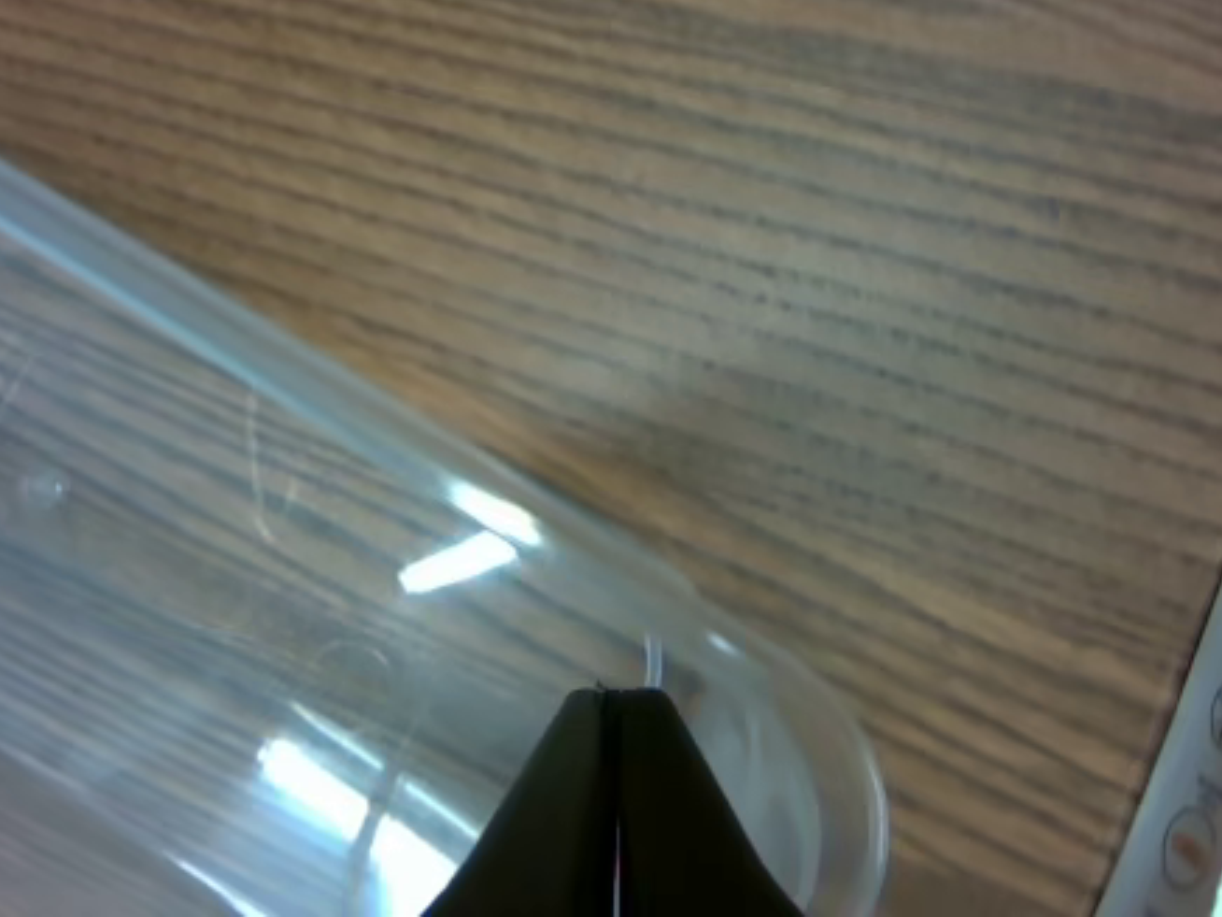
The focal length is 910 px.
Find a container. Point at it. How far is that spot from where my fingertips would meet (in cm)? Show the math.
Where the fingertips would meet: pixel (600, 742), depth: about 9.5 cm
Container: pixel (177, 565), depth: about 20.5 cm
Forward = object depth - fingertip depth = 20.5 - 9.5 = 11.0 cm
Right of the fingertips: about -9.6 cm
Down from the fingertips: about 0.1 cm
Distance = sqrt(forward^2 + right^2 + down^2) = sqrt(11.0^2 + (-9.6)^2 + 0.1^2) = 14.6 cm
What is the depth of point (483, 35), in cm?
20.5
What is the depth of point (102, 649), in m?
0.206
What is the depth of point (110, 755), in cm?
20.4
